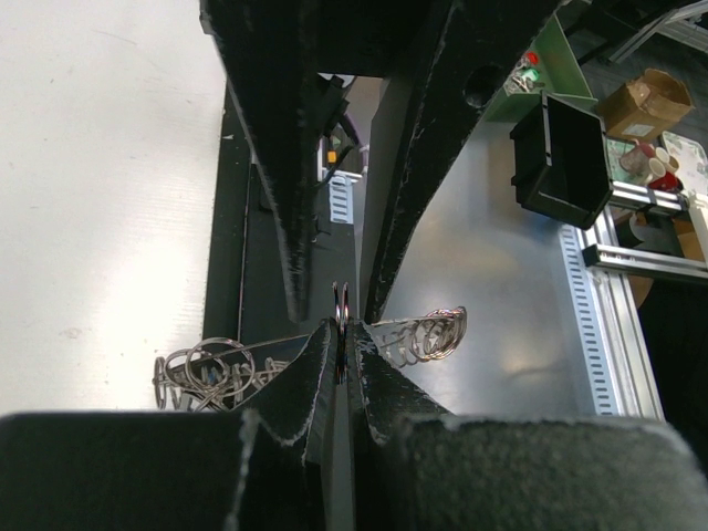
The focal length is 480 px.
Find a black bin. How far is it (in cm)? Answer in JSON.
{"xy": [568, 155], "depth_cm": 77.3}
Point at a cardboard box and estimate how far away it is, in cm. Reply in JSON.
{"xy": [651, 100], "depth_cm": 233.0}
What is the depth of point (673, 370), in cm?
85.8
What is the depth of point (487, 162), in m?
0.725
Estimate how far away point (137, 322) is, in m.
0.456
